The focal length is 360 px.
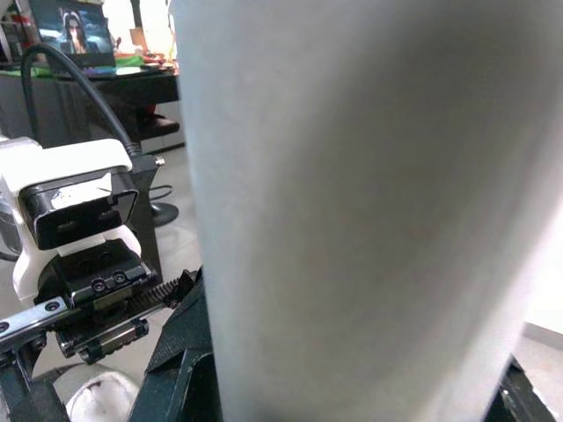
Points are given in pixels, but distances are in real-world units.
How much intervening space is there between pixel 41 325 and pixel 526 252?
0.198 meters

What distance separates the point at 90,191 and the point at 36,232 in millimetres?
28

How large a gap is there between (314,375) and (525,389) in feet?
0.134

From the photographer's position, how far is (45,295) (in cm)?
18.0

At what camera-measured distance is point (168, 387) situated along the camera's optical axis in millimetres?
62

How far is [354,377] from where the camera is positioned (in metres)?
0.061

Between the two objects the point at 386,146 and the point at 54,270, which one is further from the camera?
the point at 54,270

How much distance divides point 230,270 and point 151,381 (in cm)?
2.5

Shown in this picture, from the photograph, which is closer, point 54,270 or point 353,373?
point 353,373

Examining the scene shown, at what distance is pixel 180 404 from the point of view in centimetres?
6.1

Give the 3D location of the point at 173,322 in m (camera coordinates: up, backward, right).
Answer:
(-0.024, -0.075, -0.023)

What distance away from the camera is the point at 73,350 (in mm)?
178

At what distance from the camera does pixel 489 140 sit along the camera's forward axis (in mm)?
50

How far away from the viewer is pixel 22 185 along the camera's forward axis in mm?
149

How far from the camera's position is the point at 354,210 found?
2.07 inches

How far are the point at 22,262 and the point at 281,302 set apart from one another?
17.5 centimetres

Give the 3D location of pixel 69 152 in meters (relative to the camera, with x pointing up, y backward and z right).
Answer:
(0.027, -0.164, -0.099)

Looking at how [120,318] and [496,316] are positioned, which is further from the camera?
[120,318]

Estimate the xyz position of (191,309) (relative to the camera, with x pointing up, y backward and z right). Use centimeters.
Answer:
(-2.2, -7.9, -2.0)

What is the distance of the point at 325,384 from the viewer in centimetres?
6.2

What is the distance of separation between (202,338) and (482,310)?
5.0 cm
